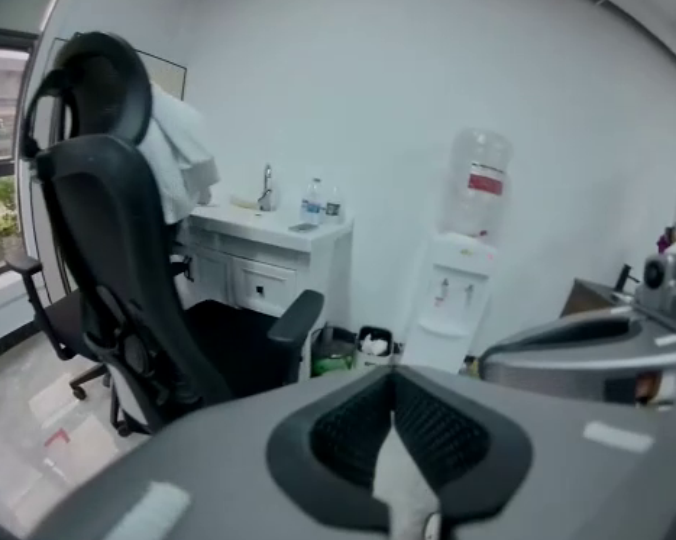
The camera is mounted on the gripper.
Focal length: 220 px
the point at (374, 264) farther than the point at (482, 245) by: 40.7 cm
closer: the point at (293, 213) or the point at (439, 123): the point at (439, 123)
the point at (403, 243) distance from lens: 105.2 cm
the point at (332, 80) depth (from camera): 88.8 cm
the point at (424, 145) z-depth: 87.1 cm
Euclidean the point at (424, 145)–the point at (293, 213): 74.4 cm
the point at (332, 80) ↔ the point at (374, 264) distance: 98.3 cm
